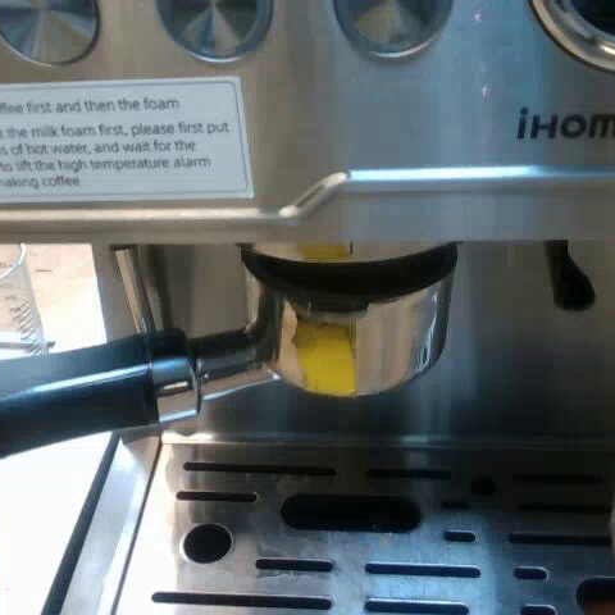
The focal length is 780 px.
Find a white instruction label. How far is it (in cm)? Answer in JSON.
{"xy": [72, 139], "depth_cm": 15.2}
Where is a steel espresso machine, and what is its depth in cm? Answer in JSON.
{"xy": [482, 192], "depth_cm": 15.2}
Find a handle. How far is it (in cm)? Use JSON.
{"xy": [59, 391], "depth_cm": 20.5}
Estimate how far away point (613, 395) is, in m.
0.325
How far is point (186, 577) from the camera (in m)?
0.297
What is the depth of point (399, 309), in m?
0.199
